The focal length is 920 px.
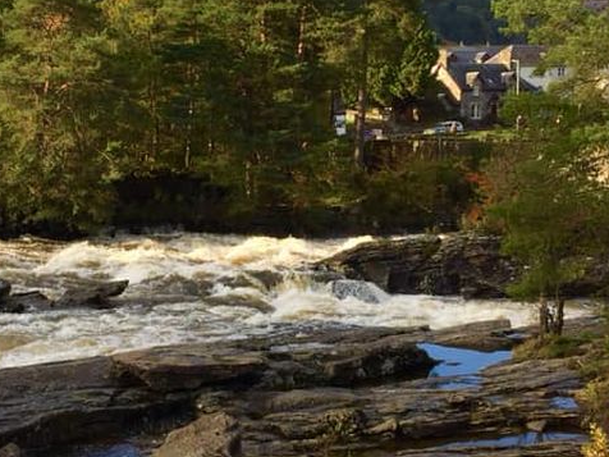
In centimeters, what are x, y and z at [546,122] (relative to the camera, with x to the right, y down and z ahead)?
(589, -259, 2238)

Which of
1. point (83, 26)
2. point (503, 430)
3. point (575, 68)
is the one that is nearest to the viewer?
point (503, 430)

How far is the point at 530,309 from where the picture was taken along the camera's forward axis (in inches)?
1175

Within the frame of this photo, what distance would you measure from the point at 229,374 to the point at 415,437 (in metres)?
4.75

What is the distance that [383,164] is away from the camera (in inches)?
2091

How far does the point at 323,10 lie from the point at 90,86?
1379cm

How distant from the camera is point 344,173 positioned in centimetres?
4778

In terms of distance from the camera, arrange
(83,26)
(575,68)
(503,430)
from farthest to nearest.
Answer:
(83,26) > (575,68) > (503,430)

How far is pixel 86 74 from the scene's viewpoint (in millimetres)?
41499

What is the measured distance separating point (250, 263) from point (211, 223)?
11.2m

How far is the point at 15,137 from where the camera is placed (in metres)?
42.4

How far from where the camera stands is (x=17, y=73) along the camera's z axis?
40776 mm

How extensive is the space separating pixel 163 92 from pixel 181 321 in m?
24.1

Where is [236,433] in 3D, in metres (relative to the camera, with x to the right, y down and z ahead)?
(-1.20, 3.57, 16.16)

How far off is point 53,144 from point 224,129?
872 cm

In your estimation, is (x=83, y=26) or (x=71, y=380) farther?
(x=83, y=26)

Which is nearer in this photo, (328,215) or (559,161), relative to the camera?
(559,161)

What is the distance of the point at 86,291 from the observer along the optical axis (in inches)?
1146

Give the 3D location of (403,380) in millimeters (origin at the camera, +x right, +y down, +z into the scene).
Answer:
(2338, 3590, 21899)

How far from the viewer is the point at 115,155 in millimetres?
45982

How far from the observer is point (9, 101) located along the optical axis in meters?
41.3

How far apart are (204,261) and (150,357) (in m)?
16.3

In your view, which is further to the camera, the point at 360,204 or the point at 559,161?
the point at 360,204
